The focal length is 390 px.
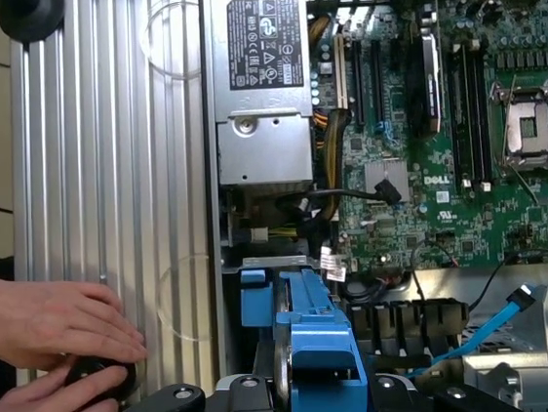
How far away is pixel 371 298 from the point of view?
0.386 meters

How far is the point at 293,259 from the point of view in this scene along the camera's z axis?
0.267 meters

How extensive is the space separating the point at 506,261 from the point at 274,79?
0.942ft

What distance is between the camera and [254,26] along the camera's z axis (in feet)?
0.864

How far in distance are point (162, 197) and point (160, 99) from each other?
0.113 m

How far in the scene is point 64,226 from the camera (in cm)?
43.6

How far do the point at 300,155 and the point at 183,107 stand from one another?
0.228m

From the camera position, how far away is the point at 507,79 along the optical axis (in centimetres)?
40.4

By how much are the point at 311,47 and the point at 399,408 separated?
0.327 metres

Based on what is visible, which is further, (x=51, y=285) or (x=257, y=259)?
(x=51, y=285)

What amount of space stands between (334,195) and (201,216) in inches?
6.72

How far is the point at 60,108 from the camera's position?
0.443 meters

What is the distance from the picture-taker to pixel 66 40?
44.6 centimetres

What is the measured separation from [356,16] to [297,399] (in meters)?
0.416

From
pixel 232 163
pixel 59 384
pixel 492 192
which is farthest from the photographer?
pixel 492 192

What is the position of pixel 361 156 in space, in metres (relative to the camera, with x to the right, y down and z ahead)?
(0.093, -0.052, 0.407)

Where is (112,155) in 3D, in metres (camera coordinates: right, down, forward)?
(-0.183, -0.057, 0.438)

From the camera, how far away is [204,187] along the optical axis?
432 millimetres

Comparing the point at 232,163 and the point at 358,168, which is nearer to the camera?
the point at 232,163

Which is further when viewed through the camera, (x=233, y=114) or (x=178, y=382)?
(x=178, y=382)

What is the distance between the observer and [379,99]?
40.3cm

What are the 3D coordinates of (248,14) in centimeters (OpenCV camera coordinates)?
(-1.8, -13.2, 26.4)

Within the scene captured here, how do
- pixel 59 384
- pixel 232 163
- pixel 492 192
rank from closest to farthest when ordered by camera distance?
pixel 232 163, pixel 59 384, pixel 492 192
